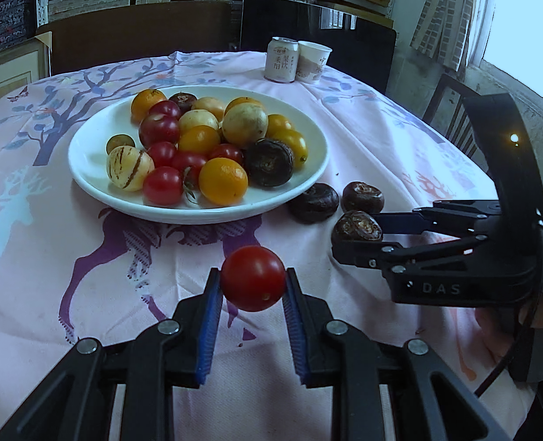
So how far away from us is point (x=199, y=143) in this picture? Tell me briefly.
I'd say 21.9 centimeters.
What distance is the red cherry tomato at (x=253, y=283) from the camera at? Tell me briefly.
Around 10.8 centimeters.
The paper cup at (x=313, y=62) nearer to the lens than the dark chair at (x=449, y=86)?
yep
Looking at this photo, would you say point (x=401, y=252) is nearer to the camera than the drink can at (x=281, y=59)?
yep
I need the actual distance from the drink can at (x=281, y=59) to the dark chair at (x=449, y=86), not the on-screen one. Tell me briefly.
Around 70.2 centimeters.
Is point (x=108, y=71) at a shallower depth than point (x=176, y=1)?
yep
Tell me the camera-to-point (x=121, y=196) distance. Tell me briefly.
19.1 centimeters from the camera.
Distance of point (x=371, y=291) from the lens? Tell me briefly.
18.7 centimeters.
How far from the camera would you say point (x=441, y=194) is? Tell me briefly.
It's about 29.8 centimeters away.
